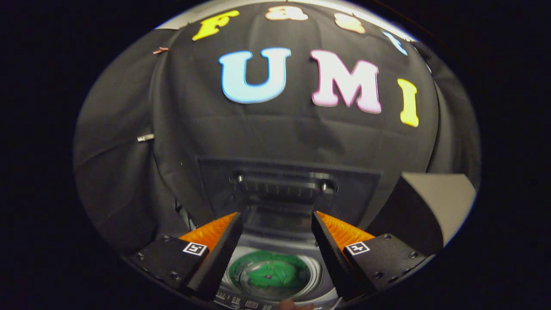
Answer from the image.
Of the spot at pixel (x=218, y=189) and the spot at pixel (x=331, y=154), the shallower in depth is the spot at pixel (x=218, y=189).
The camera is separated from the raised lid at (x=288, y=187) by 24.4 cm.
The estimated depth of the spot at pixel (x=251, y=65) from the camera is 47.8 cm.
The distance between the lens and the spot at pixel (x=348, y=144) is 58.6 cm.
